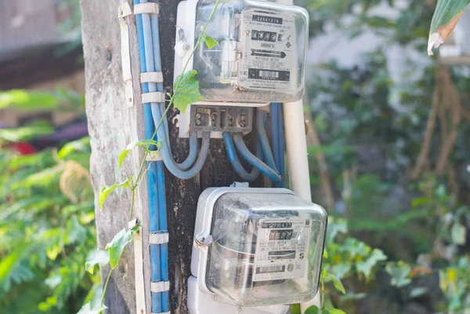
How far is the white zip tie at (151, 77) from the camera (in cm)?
106.5
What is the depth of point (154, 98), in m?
1.065
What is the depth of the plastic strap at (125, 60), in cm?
108.1
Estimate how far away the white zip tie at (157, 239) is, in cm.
106.5
